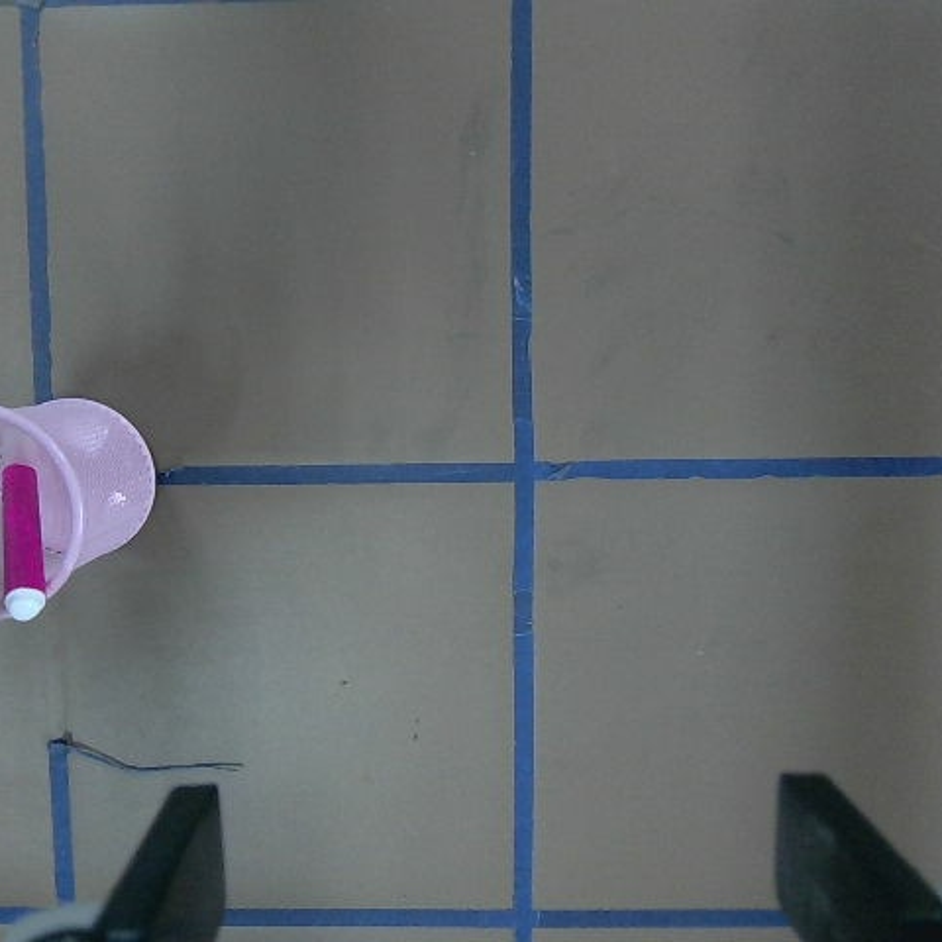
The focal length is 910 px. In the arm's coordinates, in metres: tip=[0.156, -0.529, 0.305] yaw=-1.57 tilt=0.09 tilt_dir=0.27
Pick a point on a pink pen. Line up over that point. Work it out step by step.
Pink pen: at (22, 524)
Where the gripper would land: (466, 568)
Error right in the image ≈ -0.189 m
Error up in the image ≈ 0.034 m
Image right, in the arm's axes = (cos(yaw), sin(yaw)) = (cos(-1.57), sin(-1.57)) = (0.001, -1.000)
Image up, in the arm's axes = (-sin(yaw), cos(yaw)) = (1.000, 0.001)
Move = error right × image right + error up × image up = -0.189 × (0.001, -1.000) + 0.034 × (1.000, 0.001) = (0.034, 0.189) m
Target = tip + move = (0.156, -0.529) + (0.034, 0.189) = (0.190, -0.340) m
Length of the move = √(0.034² + 0.189²) = 0.192 m
Lined up already (within 0.02 m)? 0.192 ≥ 0.02, so no
